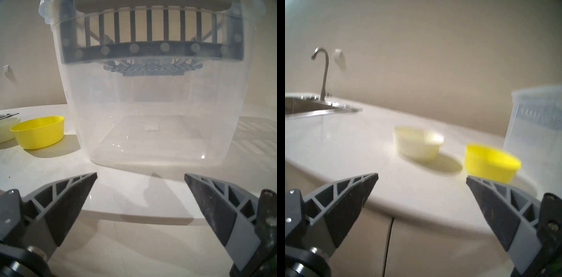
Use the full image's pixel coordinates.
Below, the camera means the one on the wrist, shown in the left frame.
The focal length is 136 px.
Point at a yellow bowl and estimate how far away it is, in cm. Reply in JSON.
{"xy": [39, 132], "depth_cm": 24.0}
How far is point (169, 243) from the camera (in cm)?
10.3
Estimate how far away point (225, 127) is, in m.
0.172
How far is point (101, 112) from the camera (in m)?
0.176
